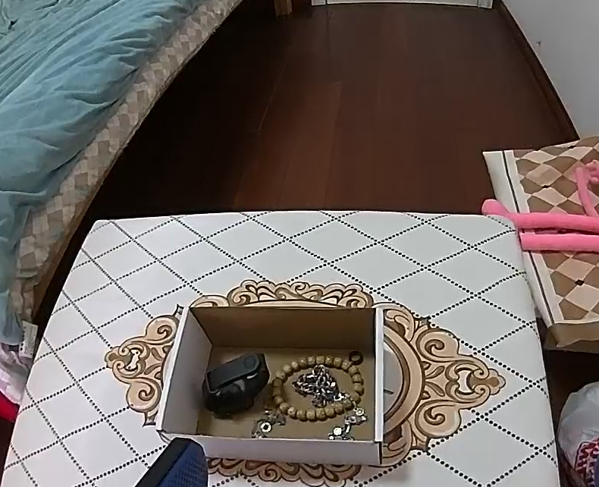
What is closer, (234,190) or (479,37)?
(234,190)

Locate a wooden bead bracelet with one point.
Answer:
(290, 404)

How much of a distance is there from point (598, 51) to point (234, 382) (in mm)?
1266

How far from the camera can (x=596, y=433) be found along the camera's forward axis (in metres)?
0.611

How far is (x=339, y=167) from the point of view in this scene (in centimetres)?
136.1

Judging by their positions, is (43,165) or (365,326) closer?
(365,326)

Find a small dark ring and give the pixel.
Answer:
[355, 357]

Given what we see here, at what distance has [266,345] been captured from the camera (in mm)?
458

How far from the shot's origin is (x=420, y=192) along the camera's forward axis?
125.2 cm

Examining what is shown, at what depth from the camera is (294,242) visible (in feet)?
1.829

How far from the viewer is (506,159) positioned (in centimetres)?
93.6

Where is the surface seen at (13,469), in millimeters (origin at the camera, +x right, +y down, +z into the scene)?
(-341, 229, 412)

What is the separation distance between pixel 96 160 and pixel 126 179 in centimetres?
70.4

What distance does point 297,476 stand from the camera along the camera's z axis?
1.234 ft

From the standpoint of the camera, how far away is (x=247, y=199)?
52.11 inches

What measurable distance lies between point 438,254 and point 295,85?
53.92 inches

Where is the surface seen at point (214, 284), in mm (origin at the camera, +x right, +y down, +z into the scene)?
(-98, 44, 534)

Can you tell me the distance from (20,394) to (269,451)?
507mm

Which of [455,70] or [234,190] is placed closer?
[234,190]
